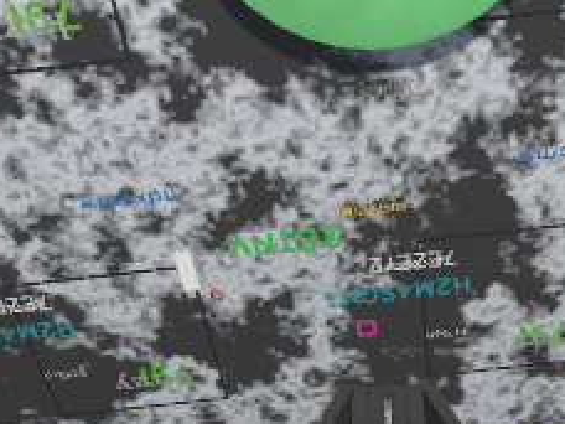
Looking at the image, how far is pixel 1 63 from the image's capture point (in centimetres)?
44.5

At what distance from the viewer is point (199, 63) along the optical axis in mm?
440

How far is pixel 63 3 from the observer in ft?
1.402

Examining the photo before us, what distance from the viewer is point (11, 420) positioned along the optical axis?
57.8 cm

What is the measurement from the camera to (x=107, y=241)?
19.69 inches

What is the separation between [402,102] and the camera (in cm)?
44.7
